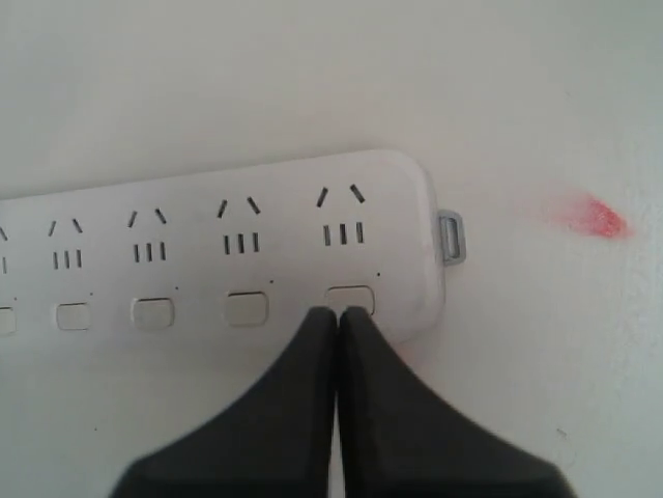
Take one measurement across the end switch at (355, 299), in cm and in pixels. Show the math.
True size: about 1.9 cm
Endpoints: (324, 301), (374, 299)
Size in pixels = sqrt((374 - 324)^2 + (301 - 299)^2) = 50 px
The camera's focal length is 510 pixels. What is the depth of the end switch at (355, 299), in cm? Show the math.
Distance = focal length * true size / size in pixels = 510 * 1.9 / 50 = 19.4 cm
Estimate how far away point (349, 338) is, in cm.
10.0
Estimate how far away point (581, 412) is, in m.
0.181
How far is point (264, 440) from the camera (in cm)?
6.3
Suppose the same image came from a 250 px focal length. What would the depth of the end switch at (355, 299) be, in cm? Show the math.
Distance = focal length * true size / size in pixels = 250 * 1.9 / 50 = 9.5 cm
